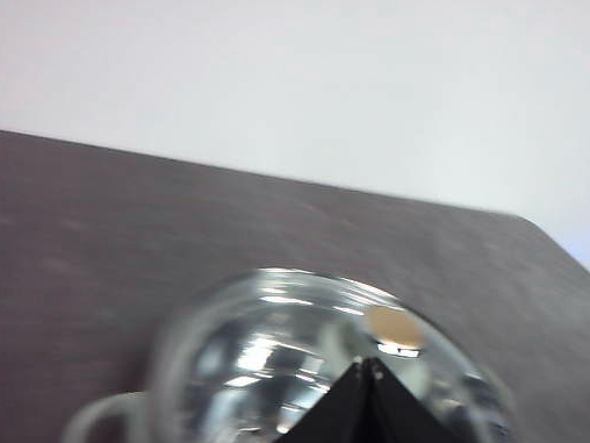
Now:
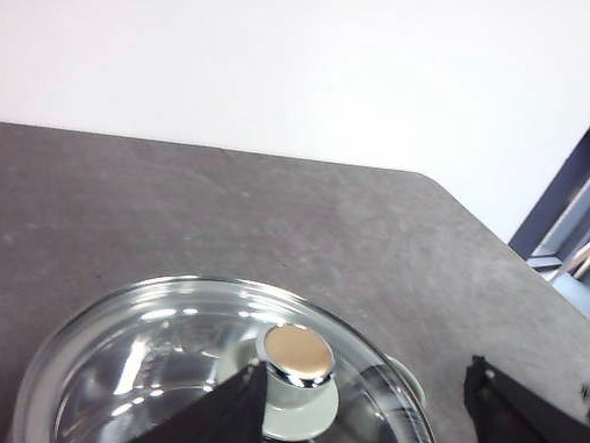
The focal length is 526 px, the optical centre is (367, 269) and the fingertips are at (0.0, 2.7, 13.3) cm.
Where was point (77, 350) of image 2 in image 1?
[207, 320]
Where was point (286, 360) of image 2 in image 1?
[382, 333]
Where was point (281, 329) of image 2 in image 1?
[379, 309]
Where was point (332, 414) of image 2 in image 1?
[425, 389]
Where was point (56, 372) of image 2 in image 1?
[190, 335]
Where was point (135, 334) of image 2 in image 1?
[252, 315]
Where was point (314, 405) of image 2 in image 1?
[406, 379]
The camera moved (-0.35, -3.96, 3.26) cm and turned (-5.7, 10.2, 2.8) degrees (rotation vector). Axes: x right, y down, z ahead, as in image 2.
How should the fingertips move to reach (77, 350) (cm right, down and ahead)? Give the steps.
Same point in image 1: (207, 320)
Lens distortion: small
With the camera's turn undone = (207, 320) rotated by (5.7, -10.2, -2.8) degrees = (101, 280)
Parallax in y = 280 - 350 = -70 px
Pixels from centre = 280 - 269 = 11 px
Depth = (focal length · move down - pixels from centre · move ahead) / parallax = (526 · (-3.96) - 11 · 3.26) / (-70) = (-2082.96 - 35.86) / (-70) = -2118.82 / (-70) = 30.3 cm
Right of the camera = (x - centre x) · depth / focal length = (77 - 367) · 30.3 / 526 = -16.7 cm
Down from the camera = (y - centre y) · depth / focal length = (350 - 269) · 30.3 / 526 = 4.7 cm
From the fingertips = (right, down, depth) - fingertips = (-16.7, 4.7, 30.3) - (0.0, 2.7, 13.3) = (-16.7, 2.0, 17.0) cm
Between the fingers? no
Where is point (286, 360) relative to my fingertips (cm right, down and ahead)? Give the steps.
Same point in image 1: (382, 333)
Lens distortion: small
With the camera's turn undone = (382, 333) rotated by (5.7, -10.2, -2.8) degrees = (290, 282)
Parallax in y = 282 - 360 = -78 px
Pixels from centre = 282 - 269 = 13 px
Depth = (focal length · move down - pixels from centre · move ahead) / parallax = (526 · (-3.96) - 13 · 3.26) / (-78) = (-2082.96 - 42.38) / (-78) = -2125.34 / (-78) = 27.2 cm
Right of the camera = (x - centre x) · depth / focal length = (286 - 367) · 27.2 / 526 = -4.2 cm
Down from the camera = (y - centre y) · depth / focal length = (360 - 269) · 27.2 / 526 = 4.7 cm
From the fingertips = (right, down, depth) - fingertips = (-4.2, 4.7, 27.2) - (0.0, 2.7, 13.3) = (-4.2, 2.0, 13.9) cm
Between the fingers? no
